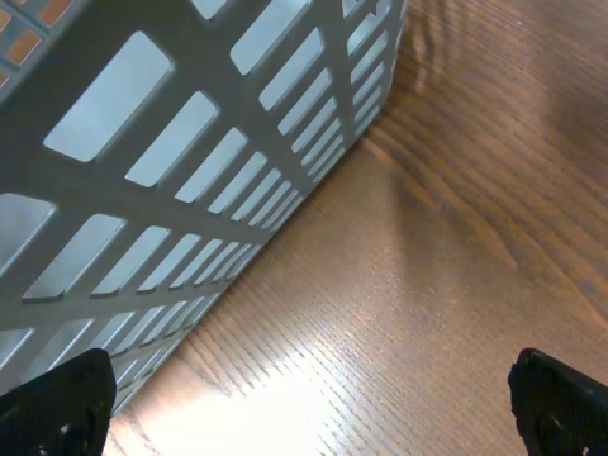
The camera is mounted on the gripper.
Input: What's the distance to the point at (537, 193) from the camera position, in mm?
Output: 252
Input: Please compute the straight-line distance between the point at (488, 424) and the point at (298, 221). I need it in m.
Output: 0.170
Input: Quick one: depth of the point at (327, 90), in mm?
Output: 146
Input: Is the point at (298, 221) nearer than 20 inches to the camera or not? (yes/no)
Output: yes
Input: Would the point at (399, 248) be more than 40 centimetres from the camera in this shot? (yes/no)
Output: no
